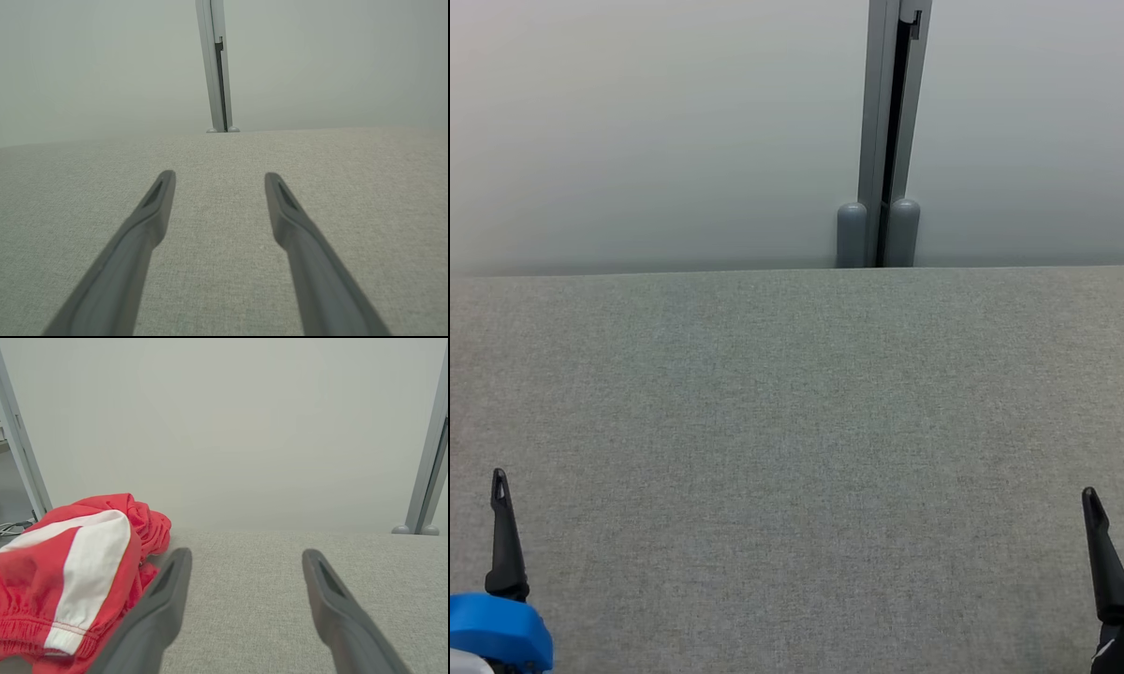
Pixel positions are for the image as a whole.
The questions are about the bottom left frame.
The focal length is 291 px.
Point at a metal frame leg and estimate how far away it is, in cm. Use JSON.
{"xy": [10, 421], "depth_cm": 72.6}
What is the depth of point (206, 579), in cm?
32.6
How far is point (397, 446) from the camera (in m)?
0.615
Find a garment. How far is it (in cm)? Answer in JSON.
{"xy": [60, 581], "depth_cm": 19.1}
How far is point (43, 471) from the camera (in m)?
0.783
